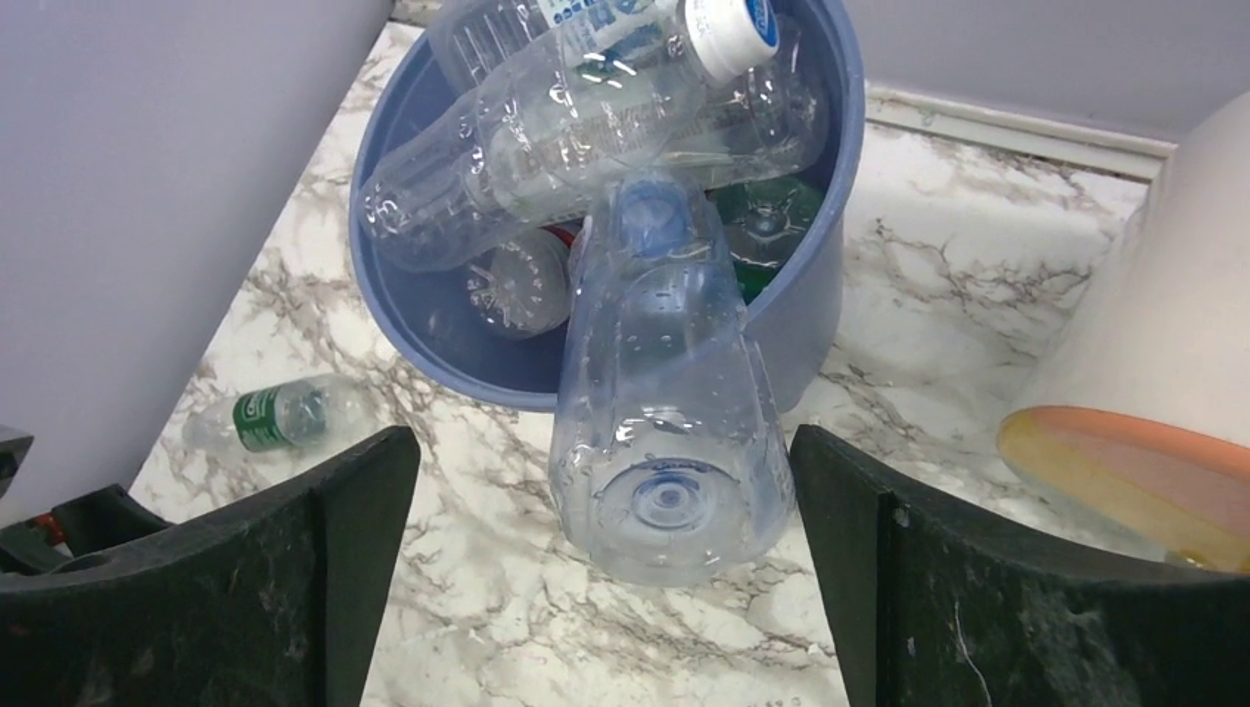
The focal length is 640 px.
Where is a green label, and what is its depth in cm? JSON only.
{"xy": [258, 430], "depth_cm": 60.6}
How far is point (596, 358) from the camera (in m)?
0.168
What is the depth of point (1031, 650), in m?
0.063
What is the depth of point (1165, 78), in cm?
39.9
